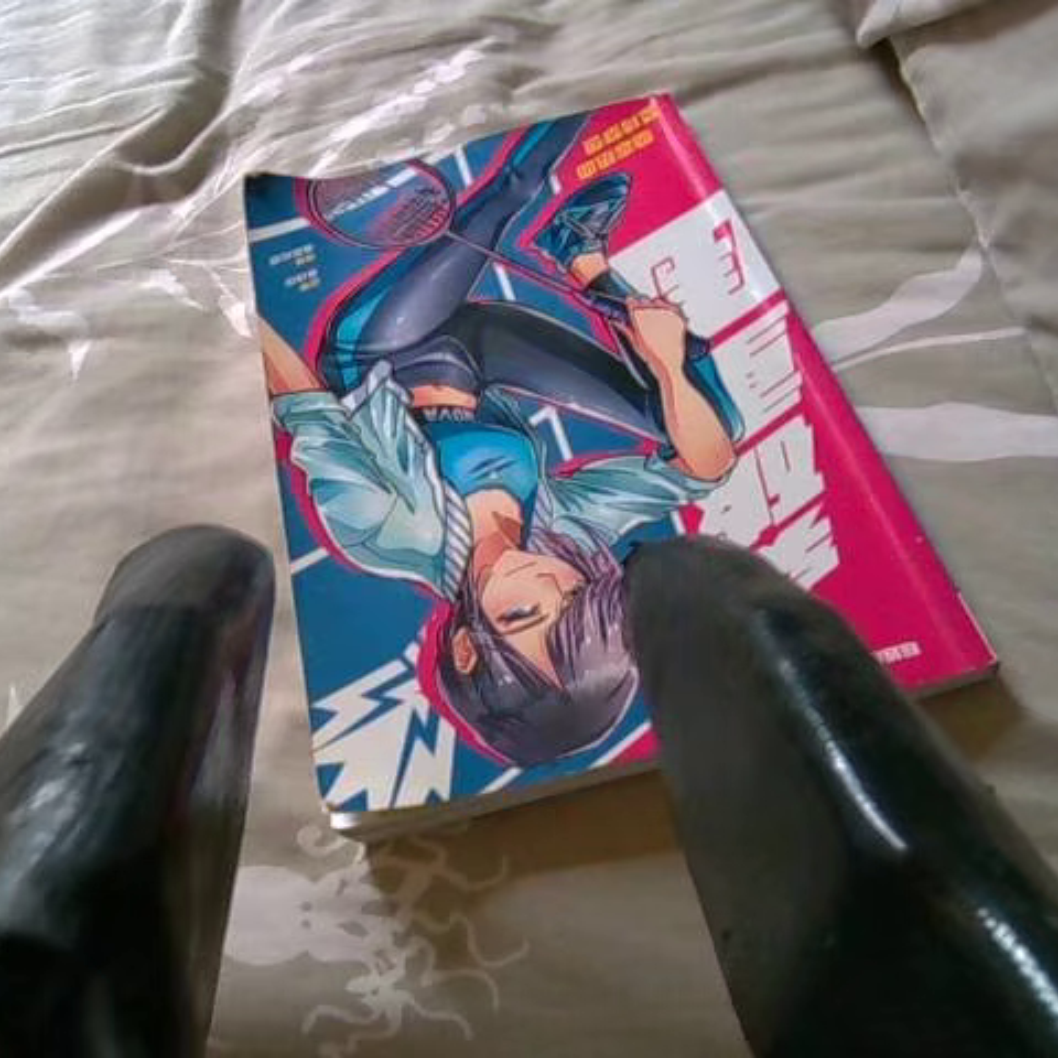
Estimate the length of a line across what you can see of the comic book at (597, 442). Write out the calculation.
Real span ~ 14.3 cm
Opposite edges: (285, 511), (841, 390)
Apparent span = sqrt((841 - 285)**2 + (511 - 390)**2) = 569 px
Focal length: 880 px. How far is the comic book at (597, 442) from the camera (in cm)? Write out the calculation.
Depth = focal length * real span / apparent span = 880 * 14.3 / 569 = 22.1 cm
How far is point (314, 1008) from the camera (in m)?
0.193
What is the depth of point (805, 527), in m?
0.203
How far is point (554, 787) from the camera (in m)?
0.189
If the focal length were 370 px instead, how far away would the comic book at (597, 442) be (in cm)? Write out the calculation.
Depth = focal length * real span / apparent span = 370 * 14.3 / 569 = 9.3 cm
